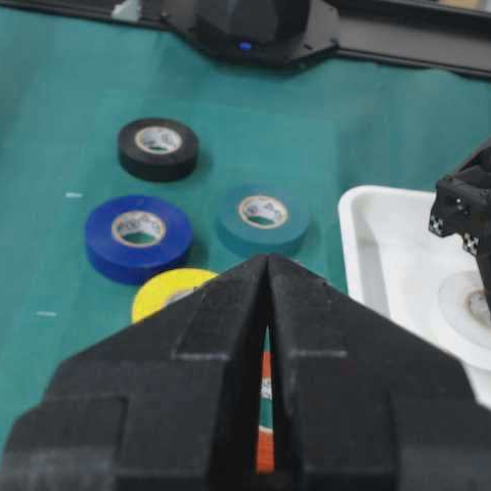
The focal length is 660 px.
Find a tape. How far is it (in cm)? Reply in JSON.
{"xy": [139, 235], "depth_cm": 48.7}
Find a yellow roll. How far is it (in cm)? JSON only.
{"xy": [171, 285], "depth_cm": 42.5}
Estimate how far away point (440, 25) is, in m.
0.863
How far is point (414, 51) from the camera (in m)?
0.795
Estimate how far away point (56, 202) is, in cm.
51.2
